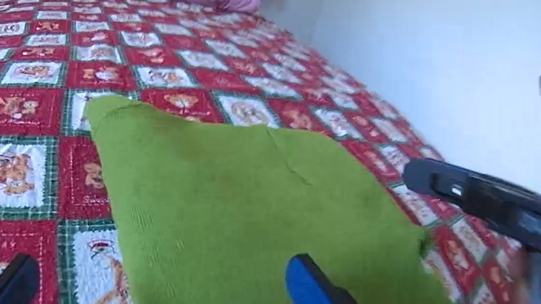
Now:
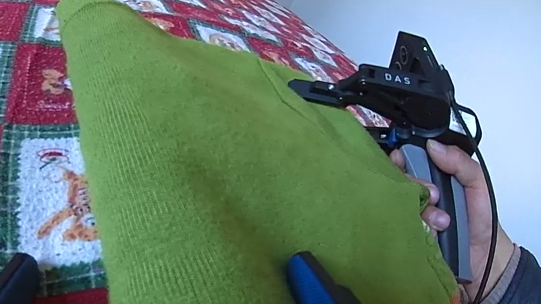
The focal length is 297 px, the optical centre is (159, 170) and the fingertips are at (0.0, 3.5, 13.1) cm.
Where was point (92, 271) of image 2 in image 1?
out of view
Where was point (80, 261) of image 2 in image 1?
out of view
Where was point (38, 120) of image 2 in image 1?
[85, 214]
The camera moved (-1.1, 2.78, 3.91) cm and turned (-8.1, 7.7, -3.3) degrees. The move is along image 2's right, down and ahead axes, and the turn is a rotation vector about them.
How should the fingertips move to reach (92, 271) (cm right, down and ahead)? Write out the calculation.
Same point in image 1: out of view, so can't triangulate
Depth by eye ≈ 11.3 cm
Right of the camera ≈ -2.7 cm
Down from the camera ≈ 4.1 cm
Offset = (right, down, depth) - fingertips = (-2.7, 4.1, 11.3) - (0.0, 3.5, 13.1) = (-2.7, 0.6, -1.8) cm
Would closing now pinch that exact spot? maybe
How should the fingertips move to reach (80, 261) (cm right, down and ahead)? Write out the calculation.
Same point in image 1: out of view, so can't triangulate
Depth by eye ≈ 11.4 cm
Right of the camera ≈ -3.2 cm
Down from the camera ≈ 3.7 cm
Offset = (right, down, depth) - fingertips = (-3.2, 3.7, 11.4) - (0.0, 3.5, 13.1) = (-3.2, 0.2, -1.7) cm
Would closing now pinch that exact spot? maybe
